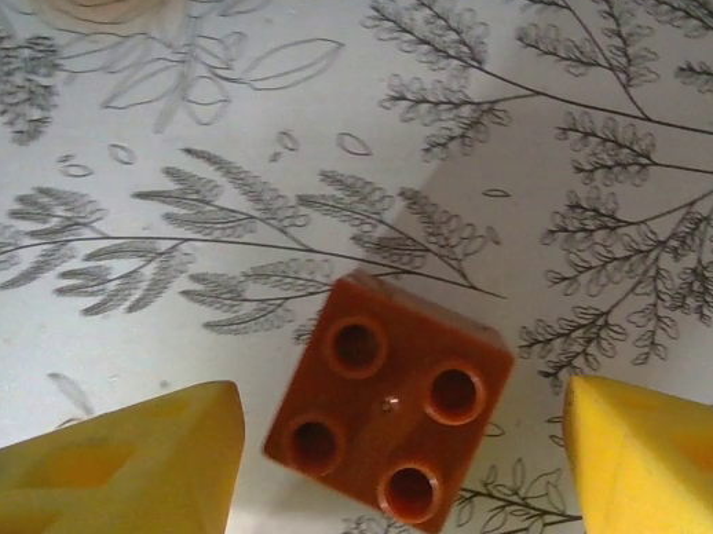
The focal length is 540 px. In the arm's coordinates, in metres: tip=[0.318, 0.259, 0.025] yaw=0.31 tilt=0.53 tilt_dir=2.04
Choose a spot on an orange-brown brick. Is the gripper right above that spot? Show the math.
Orange-brown brick: pixel (391, 431)
Going straight down, the gripper lands at: (404, 408)
Error right in the picture ≈ -0.001 m
Error up in the picture ≈ -0.001 m
Picture right, in the arm's axes = (cos(yaw), sin(yaw)) = (cos(0.31), sin(0.31)) = (0.952, 0.305)
Picture up, in the arm's axes = (-sin(yaw), cos(yaw)) = (-0.305, 0.952)
Move = error right × picture right + error up × picture up = -0.001 × (0.952, 0.305) + (-0.001) × (-0.305, 0.952) = (-0.001, -0.001) m
New position = tip + move = (0.318, 0.259) + (-0.001, -0.001) = (0.317, 0.258) m
Distance to move = √((-0.001)² + (-0.001)²) = 0.001 m
Lined up (within 0.02 m)? 0.001 < 0.02, so yes
